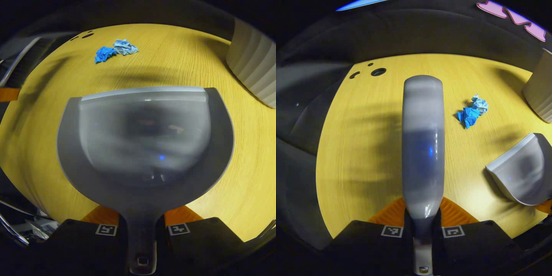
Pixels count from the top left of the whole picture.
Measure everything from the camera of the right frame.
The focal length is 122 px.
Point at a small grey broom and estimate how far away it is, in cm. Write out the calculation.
Pixel: (422, 145)
Opposite edges: (402, 175), (444, 175)
Span in pixels = 444 - 402 = 42 px
Physical span ≈ 3.7 cm
Depth = focal length * physical span / span in pixels = 122 * 3.7 / 42 = 10.7 cm
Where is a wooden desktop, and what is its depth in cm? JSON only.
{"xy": [361, 153], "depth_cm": 22.9}
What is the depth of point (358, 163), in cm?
22.1
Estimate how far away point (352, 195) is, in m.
0.193
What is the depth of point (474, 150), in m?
0.232
